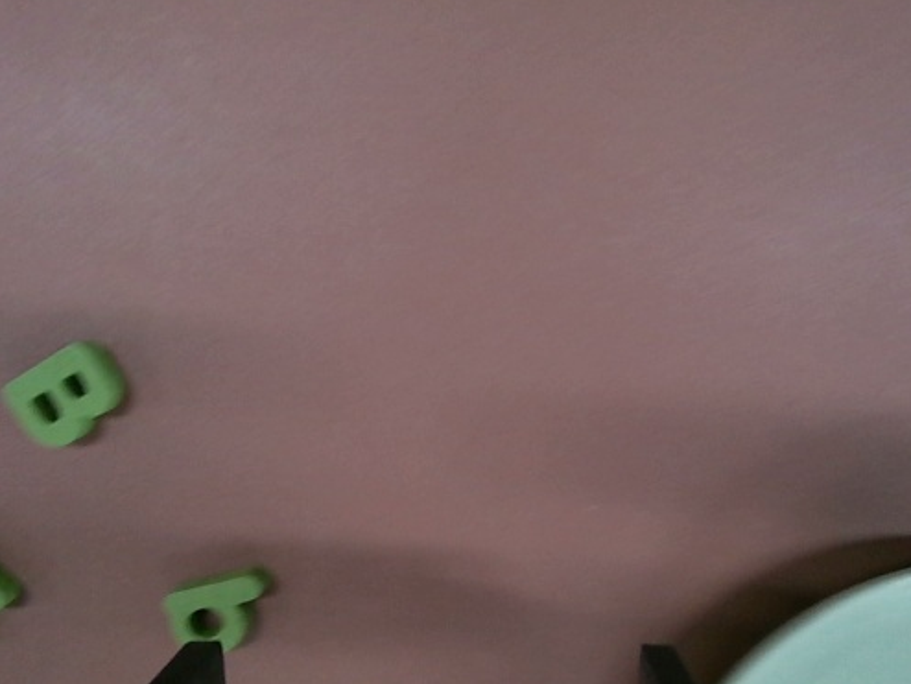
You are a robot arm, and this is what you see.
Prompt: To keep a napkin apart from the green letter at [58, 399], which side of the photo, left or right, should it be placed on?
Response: right

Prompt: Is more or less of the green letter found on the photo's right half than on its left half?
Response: less

